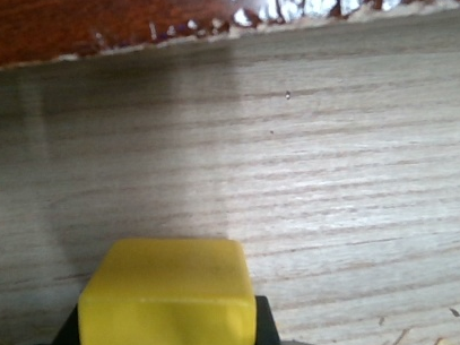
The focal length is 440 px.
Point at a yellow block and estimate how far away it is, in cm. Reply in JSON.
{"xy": [166, 308], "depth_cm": 12.1}
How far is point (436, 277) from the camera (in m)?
0.187
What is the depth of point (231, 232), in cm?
17.9
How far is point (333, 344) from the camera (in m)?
0.189
